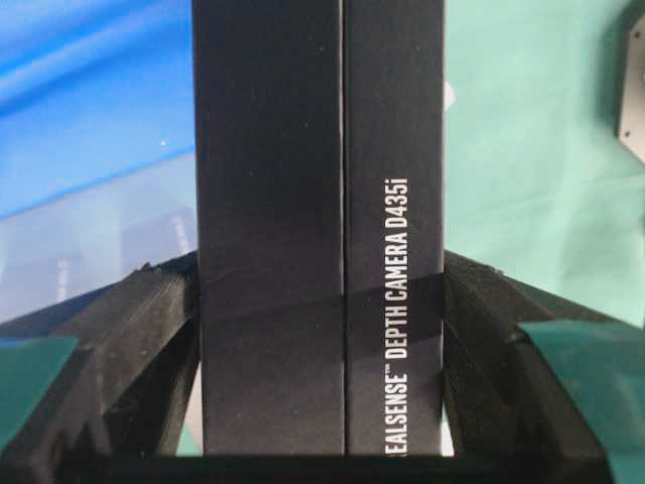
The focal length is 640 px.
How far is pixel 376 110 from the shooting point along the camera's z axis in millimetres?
126

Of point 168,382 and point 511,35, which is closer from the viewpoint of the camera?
point 168,382

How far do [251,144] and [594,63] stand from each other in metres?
0.456

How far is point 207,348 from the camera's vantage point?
13.1 centimetres

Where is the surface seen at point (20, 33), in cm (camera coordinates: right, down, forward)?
(-16.9, -11.8, 36.8)

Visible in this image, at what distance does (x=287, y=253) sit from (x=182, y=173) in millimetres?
318

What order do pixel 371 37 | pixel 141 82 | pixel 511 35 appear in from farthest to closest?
pixel 511 35 > pixel 141 82 > pixel 371 37

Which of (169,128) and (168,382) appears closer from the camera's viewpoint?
(168,382)

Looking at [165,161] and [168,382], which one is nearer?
[168,382]

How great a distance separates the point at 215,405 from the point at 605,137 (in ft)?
1.629

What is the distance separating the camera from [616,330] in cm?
9.8

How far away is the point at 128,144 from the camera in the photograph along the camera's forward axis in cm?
40.2

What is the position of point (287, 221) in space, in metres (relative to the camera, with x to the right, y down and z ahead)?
(-0.005, -0.003, 0.128)

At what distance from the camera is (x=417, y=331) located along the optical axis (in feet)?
0.439

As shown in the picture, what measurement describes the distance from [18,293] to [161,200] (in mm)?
123

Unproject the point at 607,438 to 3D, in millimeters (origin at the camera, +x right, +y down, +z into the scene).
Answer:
(37, 25, 81)

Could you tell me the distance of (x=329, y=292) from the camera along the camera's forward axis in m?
0.132

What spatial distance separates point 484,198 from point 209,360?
0.437 metres

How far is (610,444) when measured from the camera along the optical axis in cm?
7.9

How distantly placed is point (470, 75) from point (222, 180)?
1.294 feet

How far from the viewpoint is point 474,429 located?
12.5 centimetres

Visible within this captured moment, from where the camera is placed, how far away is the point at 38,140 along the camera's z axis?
391 millimetres

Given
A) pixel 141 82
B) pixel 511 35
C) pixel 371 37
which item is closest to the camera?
pixel 371 37
